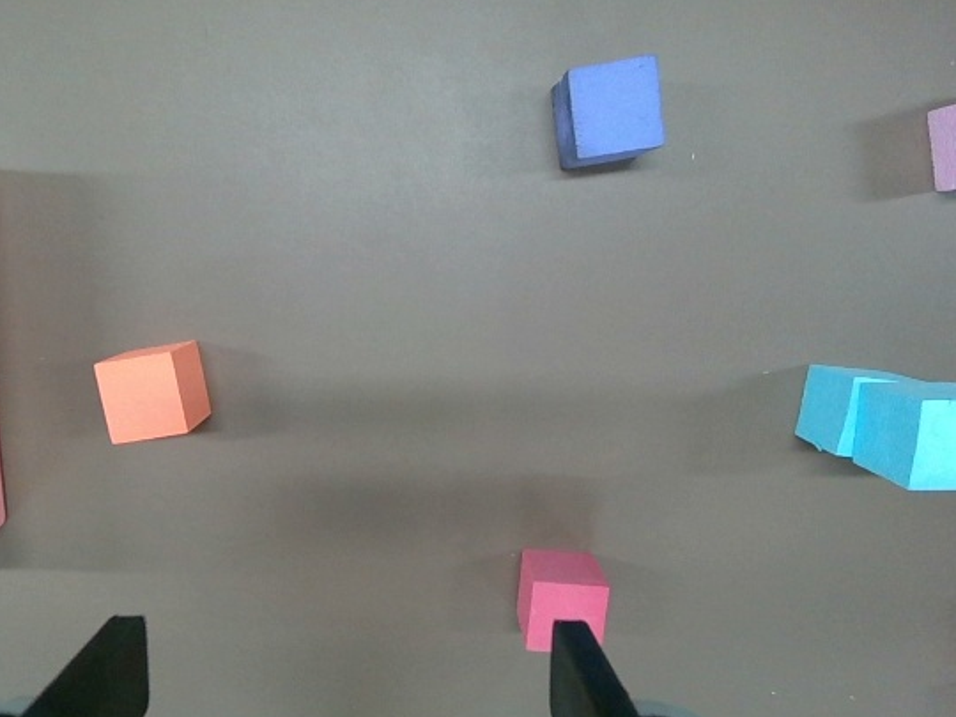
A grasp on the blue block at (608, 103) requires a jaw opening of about seventy millimetres.
